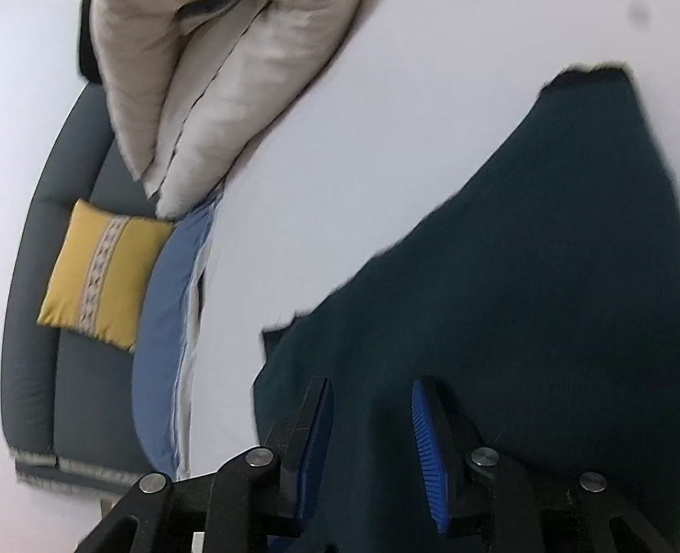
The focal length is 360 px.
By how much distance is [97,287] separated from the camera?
102.9 cm

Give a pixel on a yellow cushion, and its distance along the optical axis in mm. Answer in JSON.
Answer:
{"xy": [97, 277], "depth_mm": 1033}

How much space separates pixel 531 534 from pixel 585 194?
97 millimetres

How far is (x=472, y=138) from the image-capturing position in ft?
0.482

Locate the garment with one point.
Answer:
(559, 271)

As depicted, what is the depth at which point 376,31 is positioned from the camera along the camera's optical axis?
10.66 inches

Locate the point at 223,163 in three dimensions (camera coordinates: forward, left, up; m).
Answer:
(0.610, 0.210, 0.202)

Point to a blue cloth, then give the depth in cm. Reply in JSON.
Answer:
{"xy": [169, 341], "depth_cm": 83.3}

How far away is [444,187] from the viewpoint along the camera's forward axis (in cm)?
15.6

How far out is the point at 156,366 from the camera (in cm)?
84.0

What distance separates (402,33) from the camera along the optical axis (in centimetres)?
23.1

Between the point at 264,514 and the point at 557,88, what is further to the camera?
the point at 557,88

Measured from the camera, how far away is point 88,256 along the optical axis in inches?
40.86

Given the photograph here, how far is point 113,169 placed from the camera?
1250 millimetres

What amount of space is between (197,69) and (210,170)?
0.701 ft

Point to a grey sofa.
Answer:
(39,331)

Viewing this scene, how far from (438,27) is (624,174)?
0.562 ft

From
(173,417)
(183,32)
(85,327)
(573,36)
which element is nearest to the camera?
(573,36)

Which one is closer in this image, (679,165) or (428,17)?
(679,165)

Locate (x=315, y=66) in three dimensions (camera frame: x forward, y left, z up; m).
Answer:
(0.372, 0.034, 0.241)

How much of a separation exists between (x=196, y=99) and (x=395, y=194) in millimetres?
478
